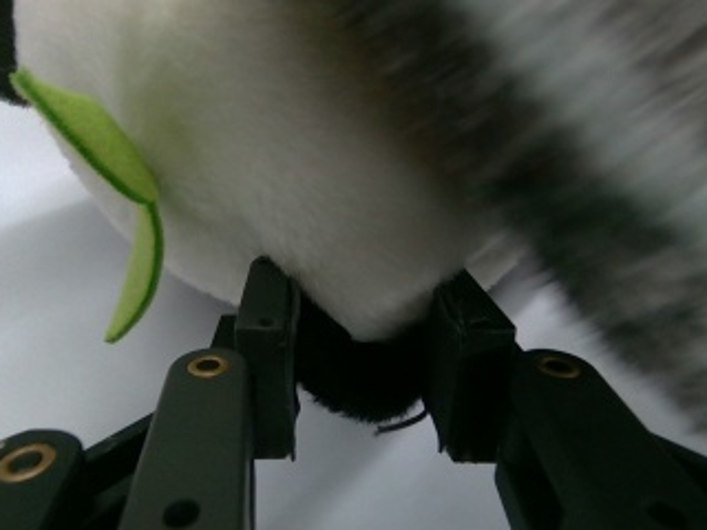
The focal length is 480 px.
point-to-point distance the plush toy at (286,142)–the spot at (32,193) = 13.2 cm.
viewer distance to the spot at (381,288) = 8.5 cm.
depth margin the spot at (32,193) over the plush toy at (286,142) = 8.3 cm.
